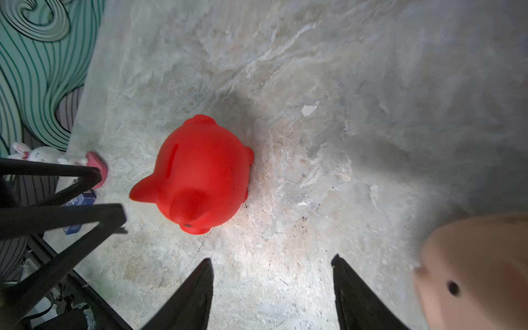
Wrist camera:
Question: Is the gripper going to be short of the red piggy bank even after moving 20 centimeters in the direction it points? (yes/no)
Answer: No.

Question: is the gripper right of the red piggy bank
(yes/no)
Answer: Yes.

